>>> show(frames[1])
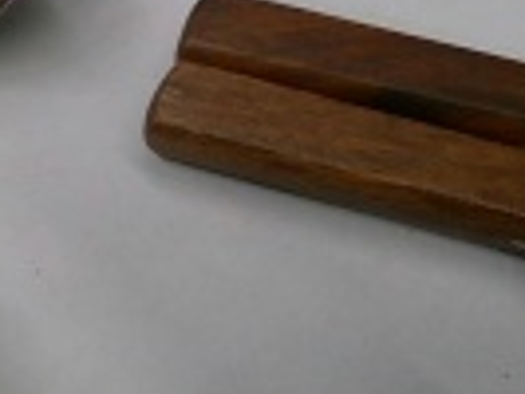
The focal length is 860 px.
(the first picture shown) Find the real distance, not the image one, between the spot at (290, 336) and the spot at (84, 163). approximately 1.7 inches
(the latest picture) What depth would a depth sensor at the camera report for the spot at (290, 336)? approximately 5.0 inches
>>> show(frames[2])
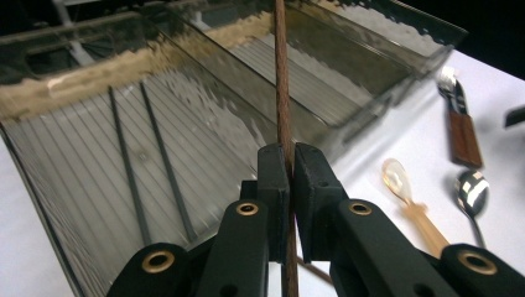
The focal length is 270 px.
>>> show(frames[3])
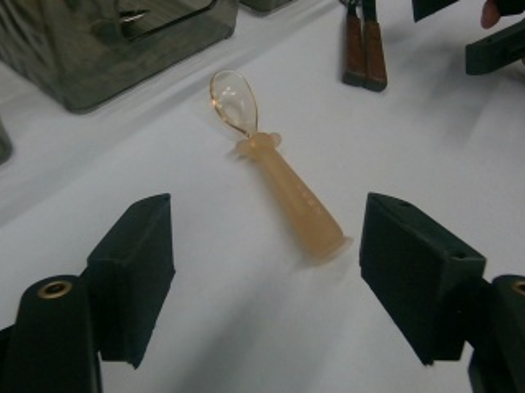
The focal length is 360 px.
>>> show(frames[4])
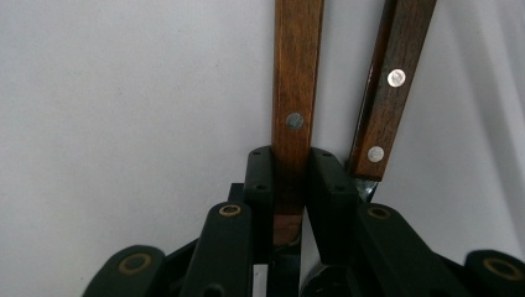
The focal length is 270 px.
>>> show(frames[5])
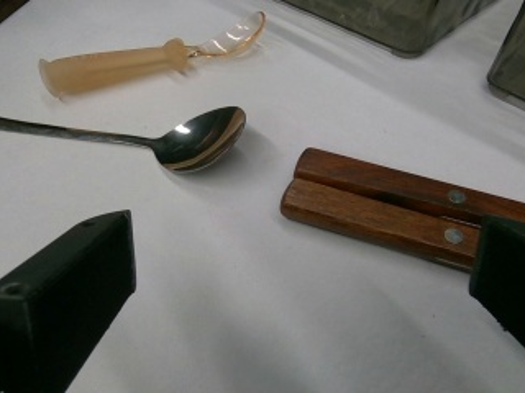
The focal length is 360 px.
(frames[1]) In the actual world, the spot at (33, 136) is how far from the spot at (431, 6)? approximately 3.0 inches
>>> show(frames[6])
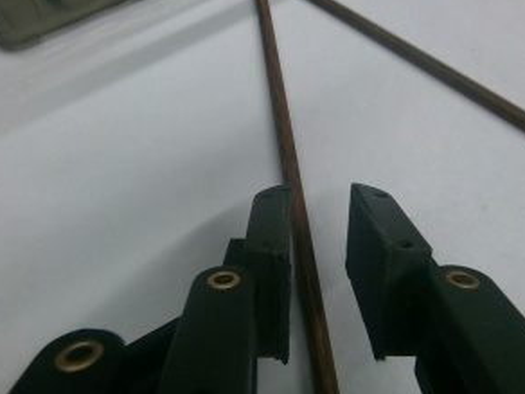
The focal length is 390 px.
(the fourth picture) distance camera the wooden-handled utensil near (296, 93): approximately 2.9 inches
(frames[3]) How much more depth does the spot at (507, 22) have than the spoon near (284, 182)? approximately 6.8 inches
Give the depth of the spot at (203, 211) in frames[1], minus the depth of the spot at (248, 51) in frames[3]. -5.2 inches
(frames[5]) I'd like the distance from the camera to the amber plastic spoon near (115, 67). approximately 7.8 inches
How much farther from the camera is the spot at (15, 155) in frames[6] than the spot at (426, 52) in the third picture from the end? 1.5 inches
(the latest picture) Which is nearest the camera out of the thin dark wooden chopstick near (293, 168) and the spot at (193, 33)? the thin dark wooden chopstick near (293, 168)
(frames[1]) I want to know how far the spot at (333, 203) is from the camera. approximately 5.4 inches
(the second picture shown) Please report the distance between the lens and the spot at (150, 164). approximately 10.2 inches
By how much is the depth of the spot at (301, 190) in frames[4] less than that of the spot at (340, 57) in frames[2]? 11.1 inches
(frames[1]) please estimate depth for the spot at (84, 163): approximately 5.5 inches
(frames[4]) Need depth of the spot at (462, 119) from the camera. approximately 4.1 inches
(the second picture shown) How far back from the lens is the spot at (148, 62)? approximately 13.1 inches
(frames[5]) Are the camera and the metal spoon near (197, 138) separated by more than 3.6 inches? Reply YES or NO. YES
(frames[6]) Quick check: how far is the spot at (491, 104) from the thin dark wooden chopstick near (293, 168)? approximately 3.3 inches
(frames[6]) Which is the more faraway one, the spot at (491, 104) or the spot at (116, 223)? the spot at (491, 104)
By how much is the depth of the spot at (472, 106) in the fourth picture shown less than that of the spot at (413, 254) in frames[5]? 1.0 inches
